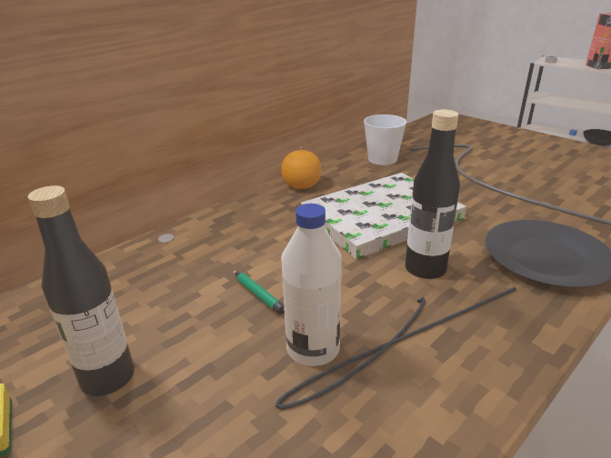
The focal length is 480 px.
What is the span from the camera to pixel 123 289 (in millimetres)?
680

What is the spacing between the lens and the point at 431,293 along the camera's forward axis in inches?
25.95

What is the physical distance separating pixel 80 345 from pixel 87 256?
95 mm

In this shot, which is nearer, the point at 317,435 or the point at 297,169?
the point at 317,435

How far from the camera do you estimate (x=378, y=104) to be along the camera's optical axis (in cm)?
133.6

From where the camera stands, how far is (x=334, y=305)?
1.698 feet

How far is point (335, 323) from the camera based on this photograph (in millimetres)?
532

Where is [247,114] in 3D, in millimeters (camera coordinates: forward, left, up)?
(1023, 123, 245)

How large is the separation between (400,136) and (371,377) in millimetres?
605

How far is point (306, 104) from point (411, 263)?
585mm

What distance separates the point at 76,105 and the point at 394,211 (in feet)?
1.79

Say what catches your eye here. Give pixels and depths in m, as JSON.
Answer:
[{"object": "marker", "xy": [260, 293], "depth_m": 0.646}, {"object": "bottle", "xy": [312, 290], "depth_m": 0.494}]

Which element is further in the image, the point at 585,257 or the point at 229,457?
the point at 585,257

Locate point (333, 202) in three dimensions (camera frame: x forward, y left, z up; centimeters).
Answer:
(83.9, -4.8, 4.7)

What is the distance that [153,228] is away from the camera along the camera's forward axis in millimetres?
957

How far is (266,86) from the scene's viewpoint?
103.4 centimetres

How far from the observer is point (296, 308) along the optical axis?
0.51 m
